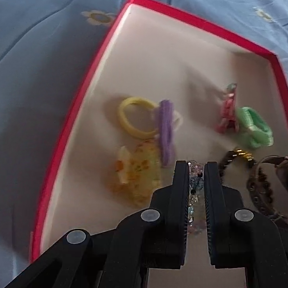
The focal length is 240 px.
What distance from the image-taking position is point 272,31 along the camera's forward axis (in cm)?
33.7

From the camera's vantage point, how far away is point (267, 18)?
1.169 feet

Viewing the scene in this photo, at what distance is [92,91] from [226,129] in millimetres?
125

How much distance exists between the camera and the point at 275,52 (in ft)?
0.980

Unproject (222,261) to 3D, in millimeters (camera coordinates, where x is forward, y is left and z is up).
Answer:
(67, -22, -38)

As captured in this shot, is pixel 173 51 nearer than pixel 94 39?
No

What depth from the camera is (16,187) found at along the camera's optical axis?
0.475ft

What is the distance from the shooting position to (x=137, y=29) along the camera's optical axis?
0.828ft

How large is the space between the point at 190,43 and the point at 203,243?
22.1cm

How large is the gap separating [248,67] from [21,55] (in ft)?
0.864

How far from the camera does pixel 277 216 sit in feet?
0.548

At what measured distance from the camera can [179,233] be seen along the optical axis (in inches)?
2.90

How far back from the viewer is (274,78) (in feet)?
0.887

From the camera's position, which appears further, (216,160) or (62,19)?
(62,19)

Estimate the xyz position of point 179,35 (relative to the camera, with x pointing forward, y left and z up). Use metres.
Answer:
(0.268, -0.040, 0.130)

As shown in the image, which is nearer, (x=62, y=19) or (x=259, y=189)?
(x=259, y=189)

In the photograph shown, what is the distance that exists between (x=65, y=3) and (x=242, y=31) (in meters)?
0.250

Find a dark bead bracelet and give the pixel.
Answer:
(232,155)
